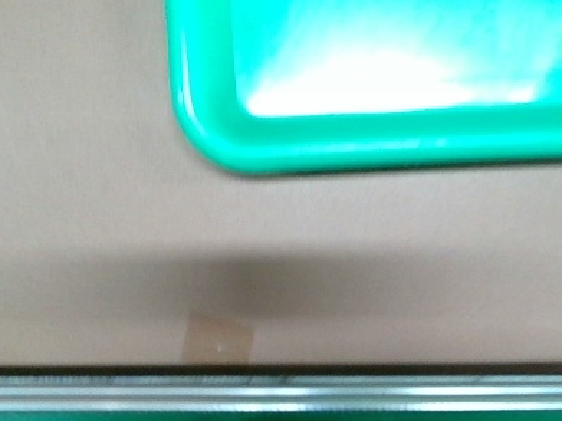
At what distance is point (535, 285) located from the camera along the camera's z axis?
0.228 meters

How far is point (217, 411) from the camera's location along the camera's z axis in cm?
16.8

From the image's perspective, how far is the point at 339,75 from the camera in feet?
0.756

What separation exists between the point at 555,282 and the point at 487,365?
4.5 cm

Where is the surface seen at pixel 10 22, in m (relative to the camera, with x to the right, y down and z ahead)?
(-0.111, -0.077, 0.242)

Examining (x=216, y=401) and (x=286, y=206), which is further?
(x=286, y=206)

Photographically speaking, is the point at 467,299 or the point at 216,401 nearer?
the point at 216,401

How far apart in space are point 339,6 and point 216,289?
0.127 m

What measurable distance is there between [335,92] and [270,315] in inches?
3.81

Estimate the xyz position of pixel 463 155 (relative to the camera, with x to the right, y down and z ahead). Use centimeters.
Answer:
(6.8, -2.0, 20.6)

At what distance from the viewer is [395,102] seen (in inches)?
9.00

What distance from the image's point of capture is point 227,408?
16.9cm

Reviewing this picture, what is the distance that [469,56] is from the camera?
8.90 inches

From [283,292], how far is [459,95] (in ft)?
0.356

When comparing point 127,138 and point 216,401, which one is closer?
point 216,401

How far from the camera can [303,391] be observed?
0.583 feet

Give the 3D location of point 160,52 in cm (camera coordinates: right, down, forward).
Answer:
(-4.9, -6.4, 23.7)

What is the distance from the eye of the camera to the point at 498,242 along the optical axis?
0.749ft

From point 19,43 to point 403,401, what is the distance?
8.20 inches

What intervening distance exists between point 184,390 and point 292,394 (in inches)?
1.43

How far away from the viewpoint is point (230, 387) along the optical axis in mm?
184
